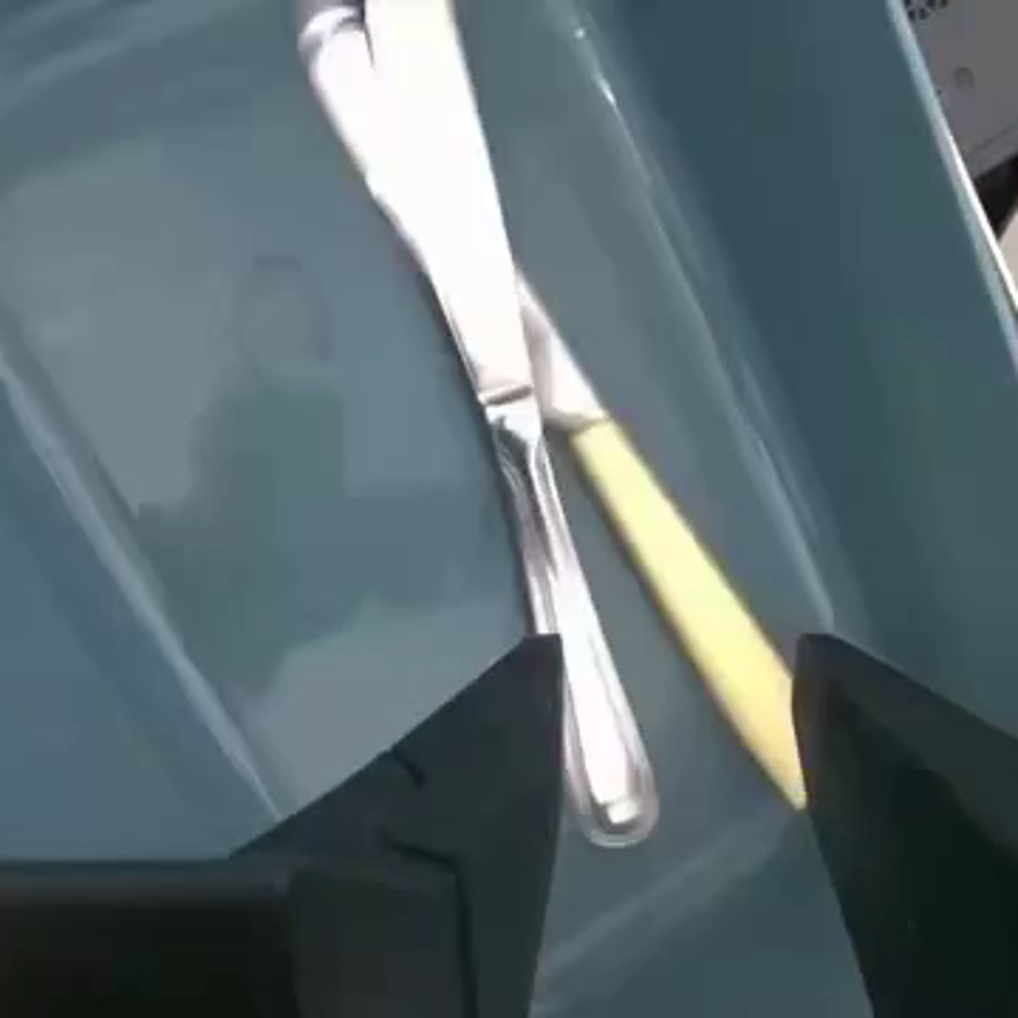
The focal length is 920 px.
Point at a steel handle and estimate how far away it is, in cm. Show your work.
Pixel: (603, 747)
Edges: (501, 401), (628, 844)
Size in the image = √((628 - 501)² + (844 - 401)²) = 461 px
True size ≈ 11.3 cm
Depth = focal length × true size / size in the image = 920 × 11.3 / 461 = 22.6 cm
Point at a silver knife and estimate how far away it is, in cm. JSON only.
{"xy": [383, 52], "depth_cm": 19.3}
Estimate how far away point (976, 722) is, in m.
0.082
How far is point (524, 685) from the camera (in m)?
0.089
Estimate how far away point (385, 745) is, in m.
0.208
